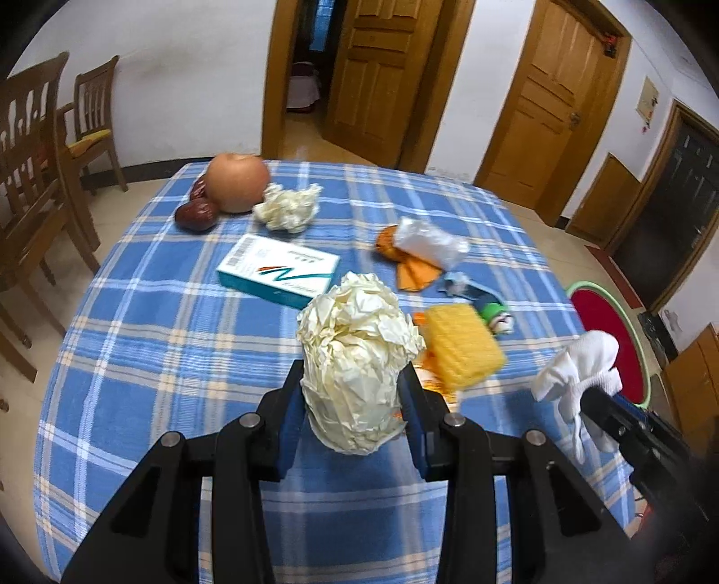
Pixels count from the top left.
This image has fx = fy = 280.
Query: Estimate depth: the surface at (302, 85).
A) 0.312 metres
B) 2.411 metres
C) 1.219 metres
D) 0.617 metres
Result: B)
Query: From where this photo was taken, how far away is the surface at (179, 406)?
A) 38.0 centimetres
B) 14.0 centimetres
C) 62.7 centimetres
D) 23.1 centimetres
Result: B)
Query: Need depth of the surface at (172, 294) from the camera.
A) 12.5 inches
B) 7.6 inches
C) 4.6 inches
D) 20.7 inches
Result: B)
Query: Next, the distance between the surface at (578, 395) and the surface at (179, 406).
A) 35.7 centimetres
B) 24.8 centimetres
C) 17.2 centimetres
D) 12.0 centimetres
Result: B)
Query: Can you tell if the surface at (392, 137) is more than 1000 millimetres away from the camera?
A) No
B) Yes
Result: B)
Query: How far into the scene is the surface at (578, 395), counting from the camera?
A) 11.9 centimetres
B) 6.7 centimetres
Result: A)
